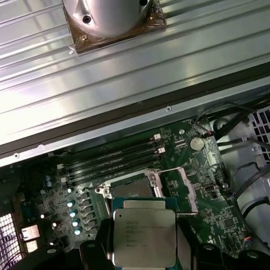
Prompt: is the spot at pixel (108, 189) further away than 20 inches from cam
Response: no

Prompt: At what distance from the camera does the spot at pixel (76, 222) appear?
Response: about 12.6 inches

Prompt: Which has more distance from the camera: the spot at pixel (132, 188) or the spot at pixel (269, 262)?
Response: the spot at pixel (132, 188)

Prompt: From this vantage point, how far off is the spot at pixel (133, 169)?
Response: about 13.1 inches

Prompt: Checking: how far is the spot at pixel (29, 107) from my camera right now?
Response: about 14.4 inches

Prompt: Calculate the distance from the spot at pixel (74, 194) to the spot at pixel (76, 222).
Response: about 1.6 inches

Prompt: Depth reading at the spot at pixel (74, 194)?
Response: about 12.9 inches

